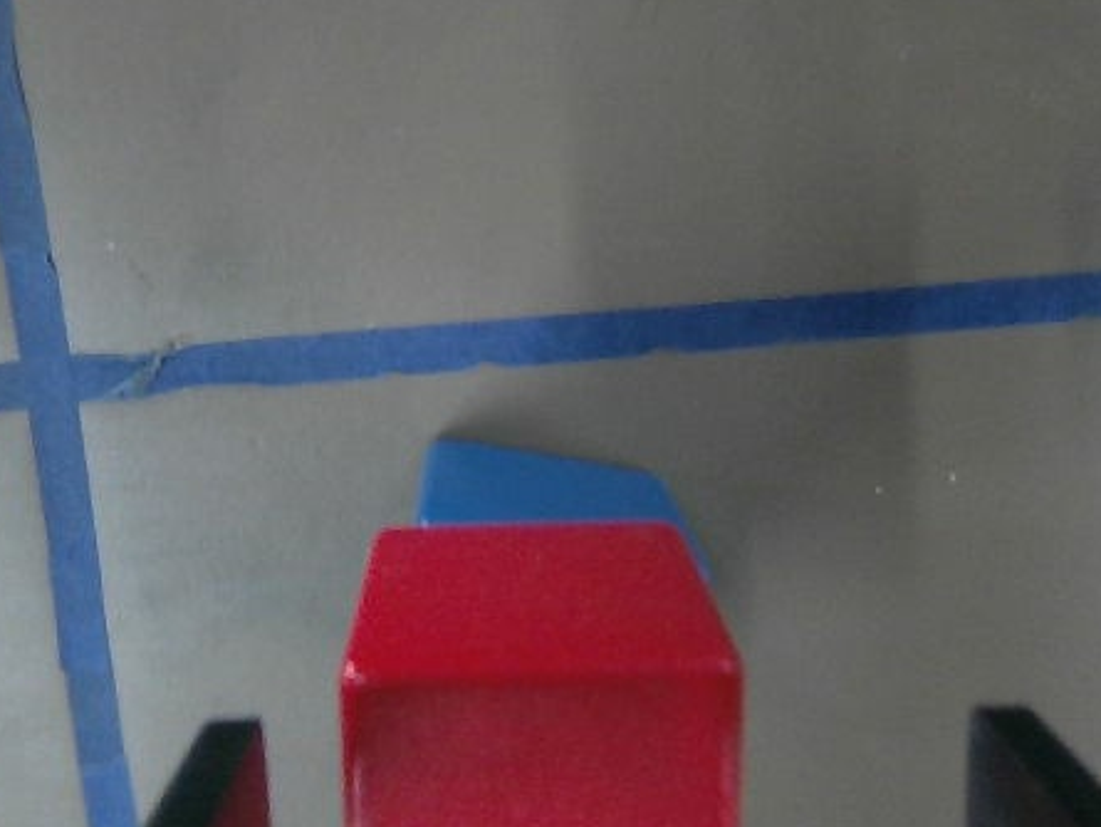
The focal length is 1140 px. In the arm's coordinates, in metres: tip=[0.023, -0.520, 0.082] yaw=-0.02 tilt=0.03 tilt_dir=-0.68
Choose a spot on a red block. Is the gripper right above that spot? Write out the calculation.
Red block: pixel (545, 669)
Where the gripper would land: (611, 744)
Error right in the picture ≈ -0.009 m
Error up in the picture ≈ 0.018 m
Picture right, in the arm's axes = (cos(yaw), sin(yaw)) = (cos(-0.02), sin(-0.02)) = (1.000, -0.020)
Picture up, in the arm's axes = (-sin(yaw), cos(yaw)) = (0.020, 1.000)
Move = error right × picture right + error up × picture up = -0.009 × (1.000, -0.020) + 0.018 × (0.020, 1.000) = (-0.009, 0.018) m
New position = tip + move = (0.023, -0.520) + (-0.009, 0.018) = (0.014, -0.502) m
Length of the move = √((-0.009)² + 0.018²) = 0.02012 m
Lined up (within 0.02 m)? 0.02012 ≥ 0.02, so no
